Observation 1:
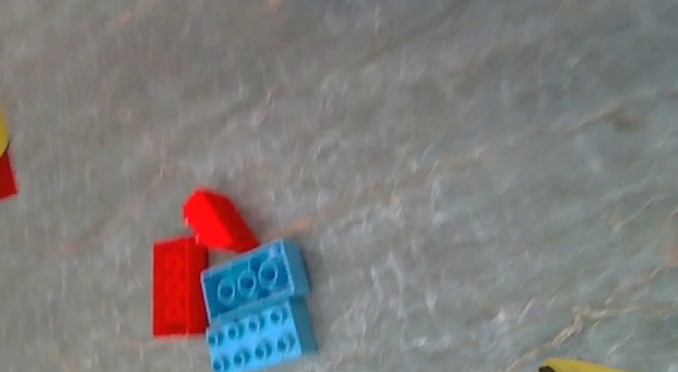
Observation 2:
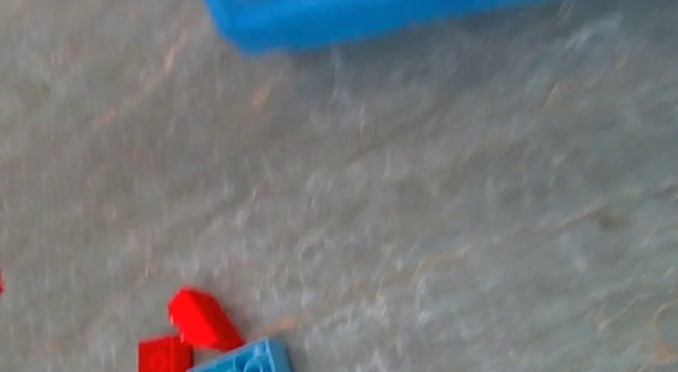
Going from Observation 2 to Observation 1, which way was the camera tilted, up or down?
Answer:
down
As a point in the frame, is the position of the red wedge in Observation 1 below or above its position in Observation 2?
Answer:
above
